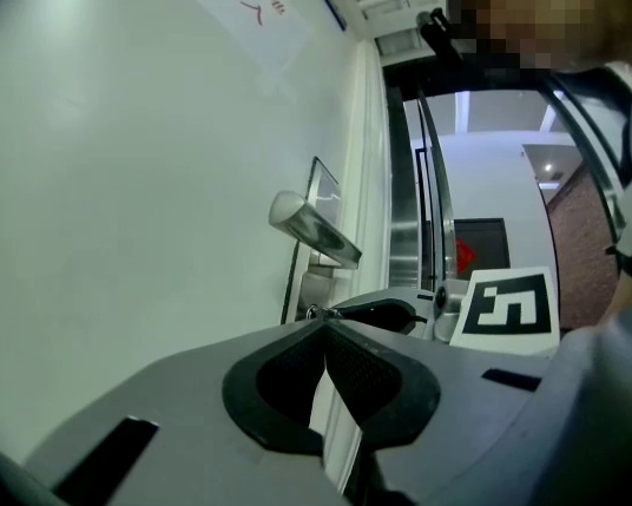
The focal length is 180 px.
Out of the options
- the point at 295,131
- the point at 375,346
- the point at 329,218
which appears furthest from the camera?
the point at 329,218

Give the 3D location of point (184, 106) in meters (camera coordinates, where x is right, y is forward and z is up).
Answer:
(-0.092, 0.082, 0.099)

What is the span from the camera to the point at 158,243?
0.285 feet

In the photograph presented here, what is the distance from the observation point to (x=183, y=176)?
95mm

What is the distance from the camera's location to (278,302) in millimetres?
176

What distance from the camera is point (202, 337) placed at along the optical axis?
11.2 centimetres

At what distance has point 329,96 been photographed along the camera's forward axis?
0.811 feet

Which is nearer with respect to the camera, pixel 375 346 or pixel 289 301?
pixel 375 346

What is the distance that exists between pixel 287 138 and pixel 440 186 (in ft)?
1.979

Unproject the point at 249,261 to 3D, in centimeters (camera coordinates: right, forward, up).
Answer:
(-5.6, 14.6, -0.8)

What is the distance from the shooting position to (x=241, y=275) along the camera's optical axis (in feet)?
0.459

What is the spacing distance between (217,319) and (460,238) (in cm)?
382.1

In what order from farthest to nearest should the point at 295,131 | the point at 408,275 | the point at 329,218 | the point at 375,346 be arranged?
the point at 408,275, the point at 329,218, the point at 295,131, the point at 375,346

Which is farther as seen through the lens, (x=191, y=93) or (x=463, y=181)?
(x=463, y=181)

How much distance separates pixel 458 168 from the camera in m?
2.537

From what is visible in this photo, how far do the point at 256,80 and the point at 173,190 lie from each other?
0.140m

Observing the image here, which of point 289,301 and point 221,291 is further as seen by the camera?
point 289,301

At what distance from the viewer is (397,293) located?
18.4 cm

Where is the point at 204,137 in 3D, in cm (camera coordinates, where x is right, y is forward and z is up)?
(-8.2, 10.1, 8.2)

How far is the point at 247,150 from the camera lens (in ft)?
0.438

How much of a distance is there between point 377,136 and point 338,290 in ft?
1.180

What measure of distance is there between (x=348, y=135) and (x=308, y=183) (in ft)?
0.645

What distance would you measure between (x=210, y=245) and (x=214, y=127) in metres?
0.090
